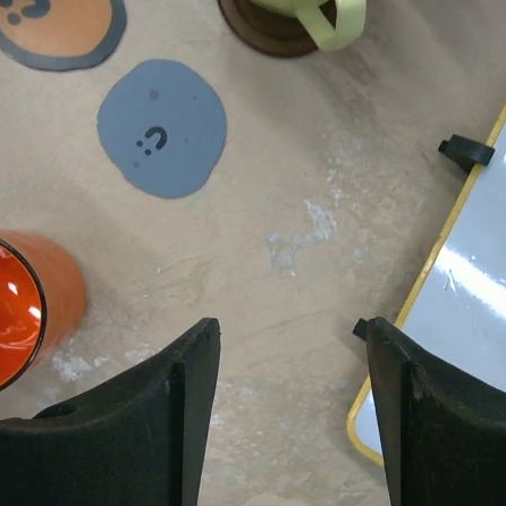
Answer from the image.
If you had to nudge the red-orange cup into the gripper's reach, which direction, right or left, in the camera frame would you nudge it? right
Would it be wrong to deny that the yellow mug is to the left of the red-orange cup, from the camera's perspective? no
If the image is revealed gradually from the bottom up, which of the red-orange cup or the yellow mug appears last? the yellow mug
